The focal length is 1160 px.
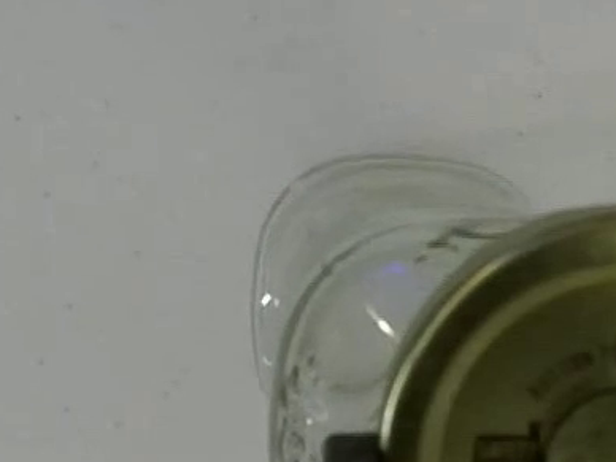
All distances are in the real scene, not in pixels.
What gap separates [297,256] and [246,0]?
2.78 inches

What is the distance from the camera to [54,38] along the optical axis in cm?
32.8

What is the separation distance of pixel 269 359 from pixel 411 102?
85 millimetres

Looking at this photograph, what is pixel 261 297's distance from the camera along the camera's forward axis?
1.112 ft

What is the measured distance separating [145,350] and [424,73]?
11.3cm

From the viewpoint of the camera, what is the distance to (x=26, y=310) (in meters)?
0.339

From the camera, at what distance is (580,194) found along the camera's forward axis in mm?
344

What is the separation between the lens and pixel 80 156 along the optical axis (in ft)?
1.094

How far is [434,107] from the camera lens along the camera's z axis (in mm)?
337

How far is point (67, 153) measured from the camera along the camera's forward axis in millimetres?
333

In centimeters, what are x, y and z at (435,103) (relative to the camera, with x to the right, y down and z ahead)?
(3.7, -3.6, 33.7)

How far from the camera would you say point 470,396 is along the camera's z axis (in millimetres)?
151

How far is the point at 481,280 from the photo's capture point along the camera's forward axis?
0.149 m

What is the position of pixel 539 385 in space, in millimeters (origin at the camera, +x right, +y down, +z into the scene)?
(30, 20, 151)

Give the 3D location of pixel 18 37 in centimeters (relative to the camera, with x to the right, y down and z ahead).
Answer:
(-7.6, -5.1, 32.8)

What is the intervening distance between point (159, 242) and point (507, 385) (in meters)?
0.200
